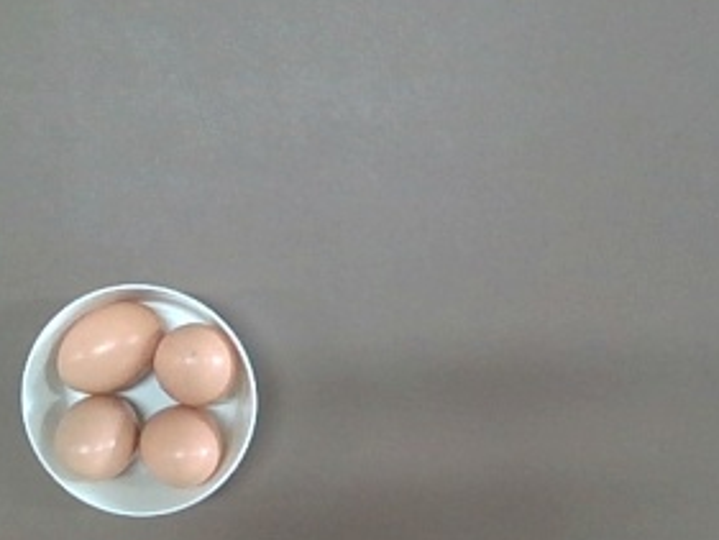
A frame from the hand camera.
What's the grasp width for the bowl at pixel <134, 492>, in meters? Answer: I'd say 0.12 m.
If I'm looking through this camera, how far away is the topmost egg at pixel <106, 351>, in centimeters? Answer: It's about 51 cm away.
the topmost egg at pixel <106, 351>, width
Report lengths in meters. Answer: That'd be about 0.05 m.
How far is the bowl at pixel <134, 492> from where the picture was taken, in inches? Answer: About 20 in from the camera.
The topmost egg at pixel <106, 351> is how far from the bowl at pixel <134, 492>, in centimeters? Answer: Around 8 cm, point to point.
